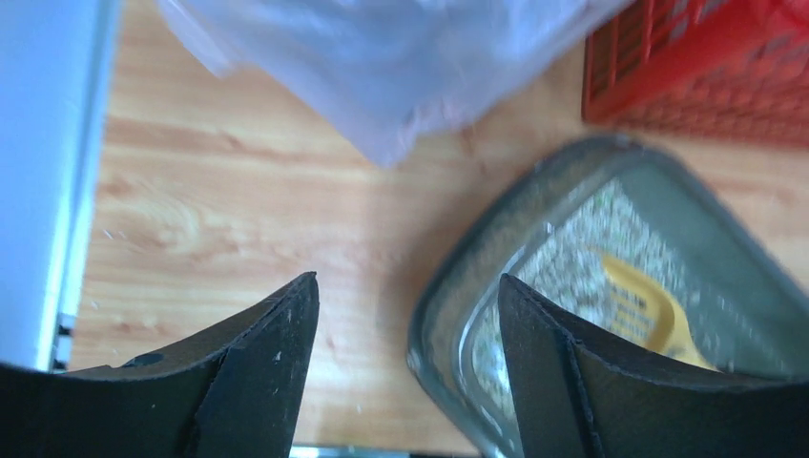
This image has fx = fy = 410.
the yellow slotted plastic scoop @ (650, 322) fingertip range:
28.3 cm
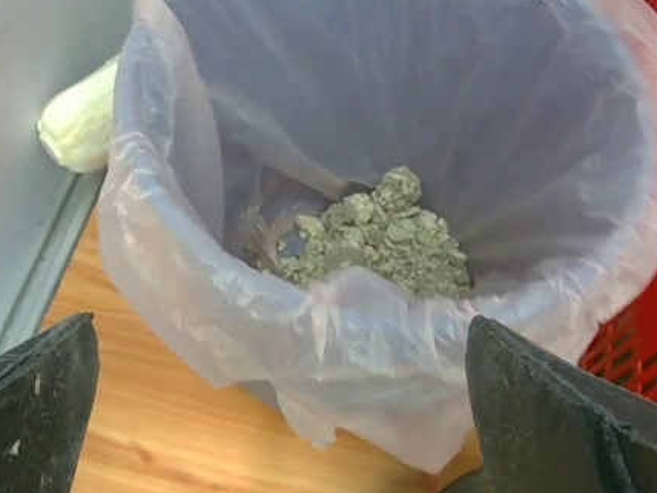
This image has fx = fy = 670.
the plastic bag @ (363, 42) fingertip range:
30.4 cm
